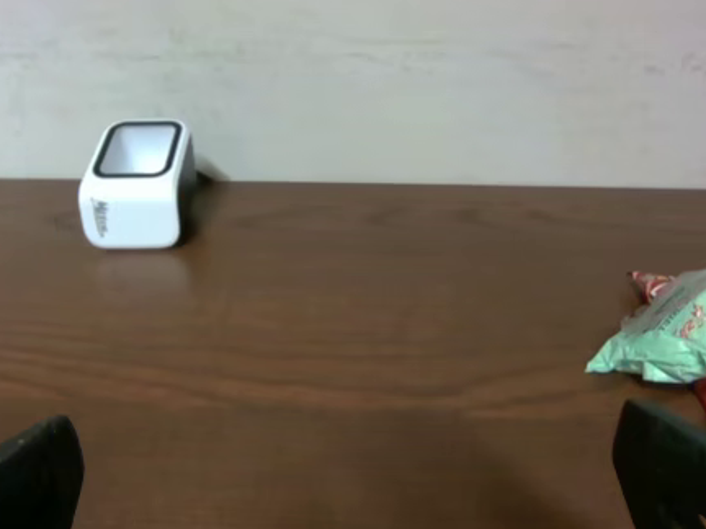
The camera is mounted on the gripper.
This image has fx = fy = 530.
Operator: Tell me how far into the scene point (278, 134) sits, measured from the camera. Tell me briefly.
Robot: Point (278, 134) is at a depth of 57.9 centimeters.
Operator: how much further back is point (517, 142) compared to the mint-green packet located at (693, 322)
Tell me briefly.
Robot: The depth of point (517, 142) exceeds that of the mint-green packet located at (693, 322) by 24.4 centimeters.
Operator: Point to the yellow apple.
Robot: The camera can't see the yellow apple from here.
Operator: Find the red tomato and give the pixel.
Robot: I can't answer that: there isn't a red tomato in the photo.
